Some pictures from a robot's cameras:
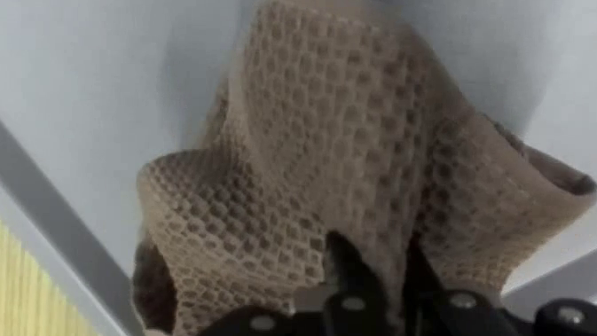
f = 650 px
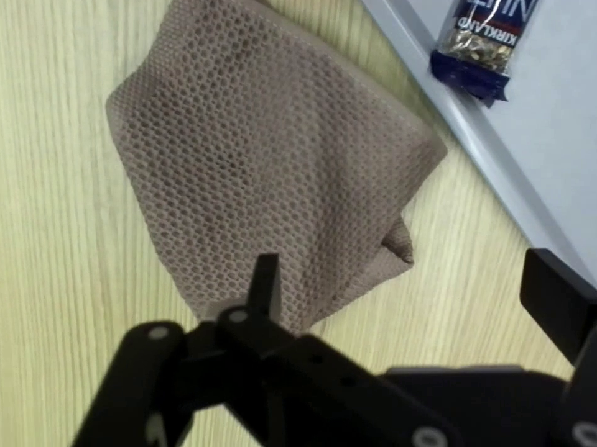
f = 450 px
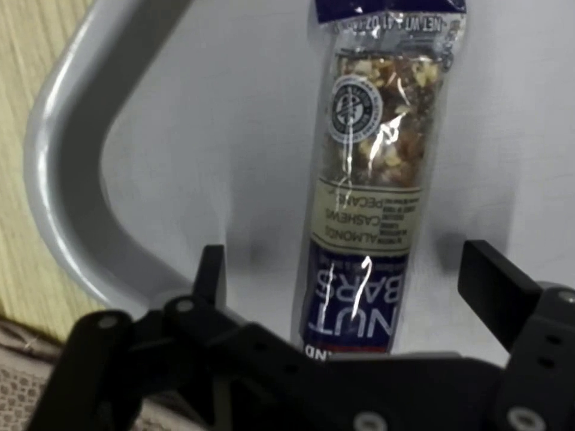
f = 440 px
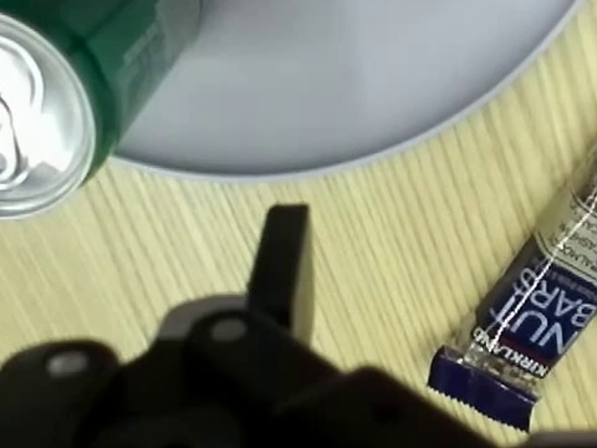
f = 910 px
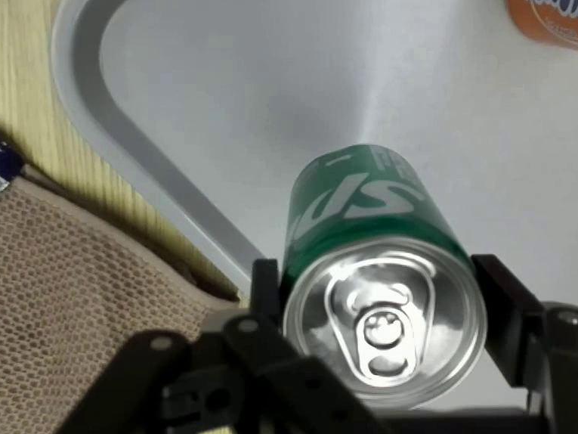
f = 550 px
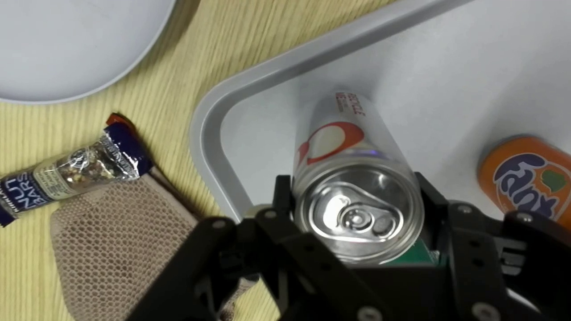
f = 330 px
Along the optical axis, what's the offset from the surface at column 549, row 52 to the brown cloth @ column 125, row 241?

I'd say 6.8 cm.

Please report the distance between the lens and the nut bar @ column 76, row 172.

25.8 cm or so.

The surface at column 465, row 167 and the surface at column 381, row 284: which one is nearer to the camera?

The surface at column 381, row 284, I think.

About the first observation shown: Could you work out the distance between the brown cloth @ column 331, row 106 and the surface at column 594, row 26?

About 13.1 cm.

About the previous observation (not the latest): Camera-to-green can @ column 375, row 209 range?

Maybe 15.7 cm.

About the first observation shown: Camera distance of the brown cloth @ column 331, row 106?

Somewhere near 15.3 cm.

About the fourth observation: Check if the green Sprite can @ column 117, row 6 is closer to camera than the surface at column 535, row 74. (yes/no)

Yes

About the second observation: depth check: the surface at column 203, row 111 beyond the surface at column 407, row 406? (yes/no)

Yes

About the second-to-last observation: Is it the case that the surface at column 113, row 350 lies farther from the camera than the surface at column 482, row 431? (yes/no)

Yes

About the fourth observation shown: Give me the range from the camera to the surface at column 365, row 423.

9.1 cm.

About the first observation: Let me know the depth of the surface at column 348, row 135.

15.0 cm.

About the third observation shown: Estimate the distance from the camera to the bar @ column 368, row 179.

Roughly 14.2 cm.

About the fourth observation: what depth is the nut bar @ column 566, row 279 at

30.9 cm from the camera.

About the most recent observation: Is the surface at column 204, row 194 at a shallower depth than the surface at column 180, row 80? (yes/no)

No

